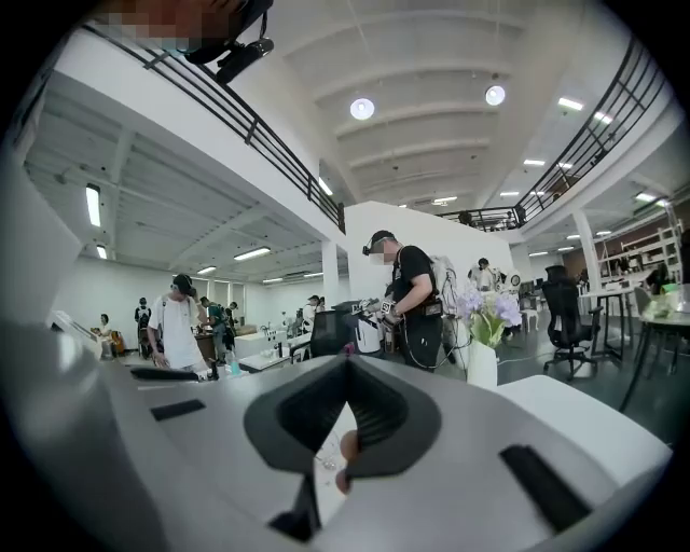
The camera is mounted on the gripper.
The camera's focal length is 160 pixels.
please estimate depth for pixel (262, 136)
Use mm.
I'd say 1943 millimeters.
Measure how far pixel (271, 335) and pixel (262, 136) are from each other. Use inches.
Estimated: 193.3 inches.
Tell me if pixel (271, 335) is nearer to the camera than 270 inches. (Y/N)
Y
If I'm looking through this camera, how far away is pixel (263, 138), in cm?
It's about 197.9 centimeters away.
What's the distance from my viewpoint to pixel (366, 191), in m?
Approximately 7.533 meters.
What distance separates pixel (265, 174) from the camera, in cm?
182.0 centimeters, roughly.
